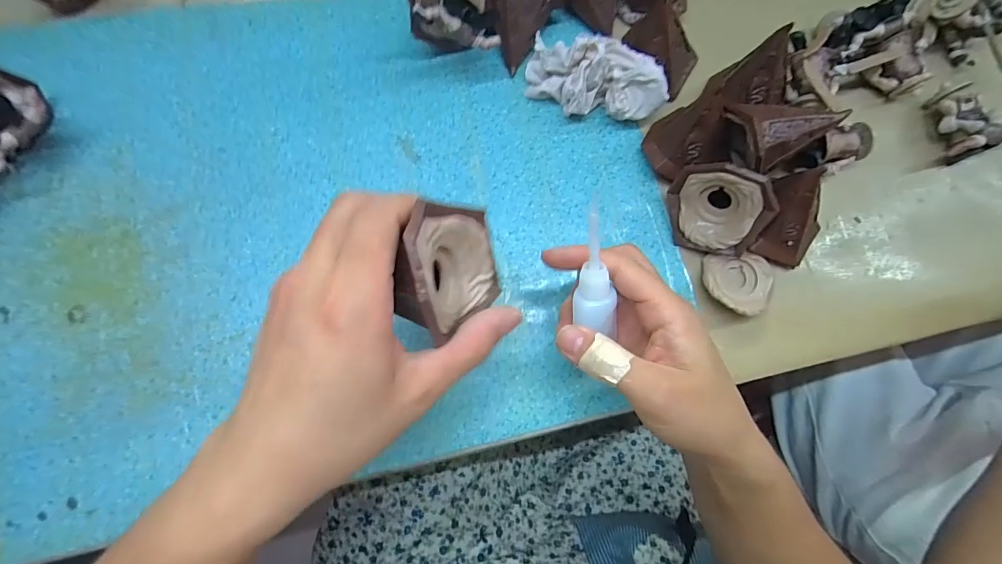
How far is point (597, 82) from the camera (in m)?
0.30
